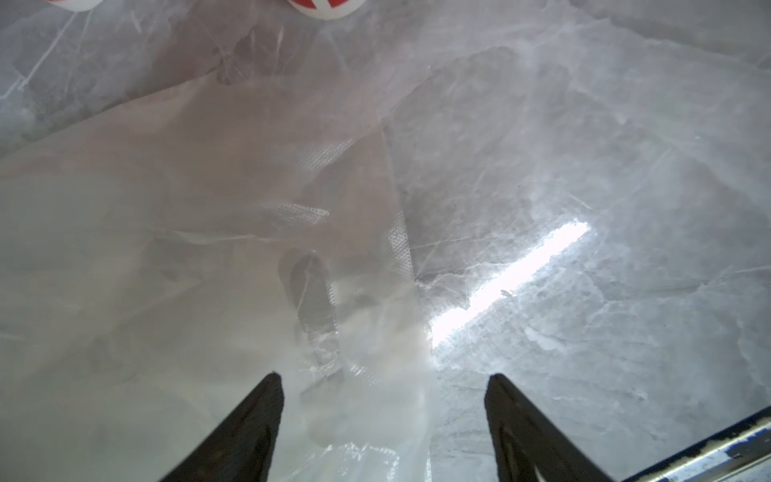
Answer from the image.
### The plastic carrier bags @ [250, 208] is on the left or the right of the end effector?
Left.

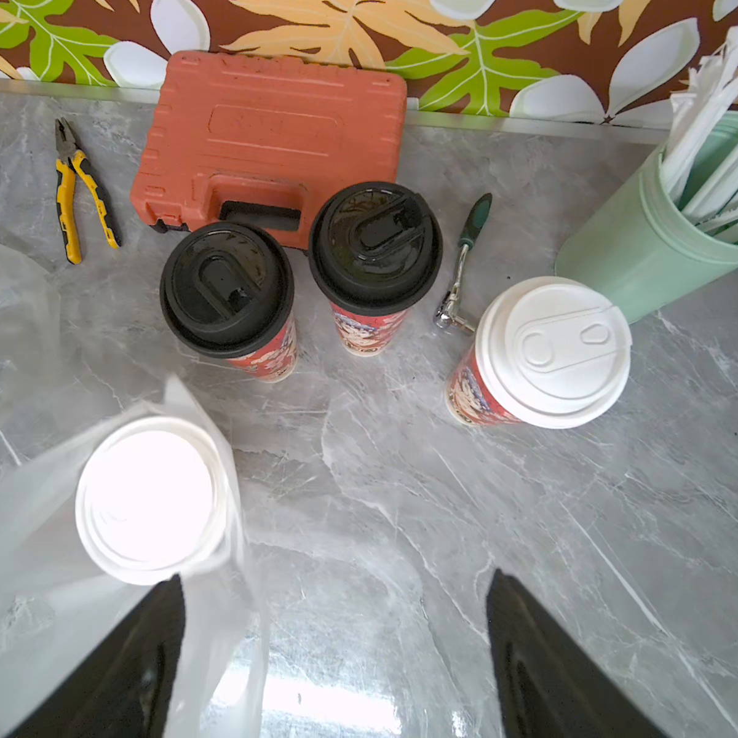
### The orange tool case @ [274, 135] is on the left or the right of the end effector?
Left.

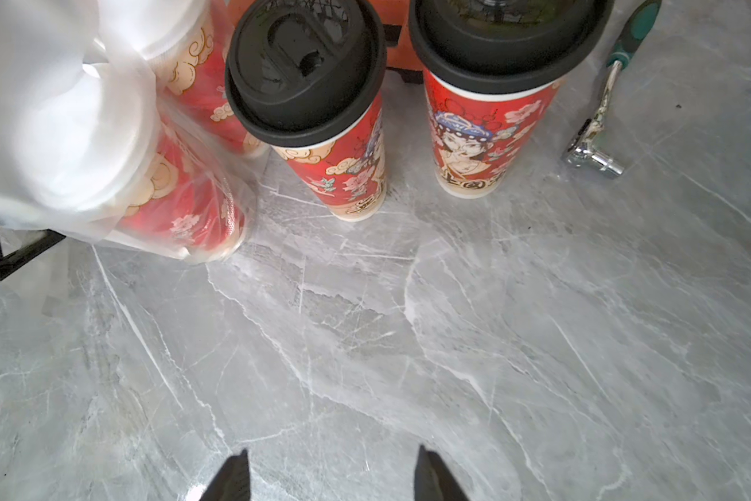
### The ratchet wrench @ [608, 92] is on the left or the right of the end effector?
Right.

